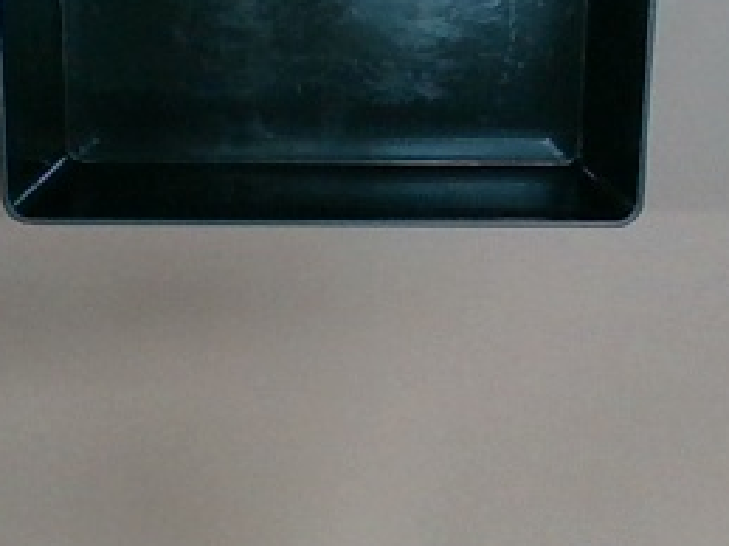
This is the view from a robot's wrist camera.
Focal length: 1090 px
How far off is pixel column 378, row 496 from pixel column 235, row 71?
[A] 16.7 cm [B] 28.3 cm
B
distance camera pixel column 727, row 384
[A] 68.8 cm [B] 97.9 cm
A
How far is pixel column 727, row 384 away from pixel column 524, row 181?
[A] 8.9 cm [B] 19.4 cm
B
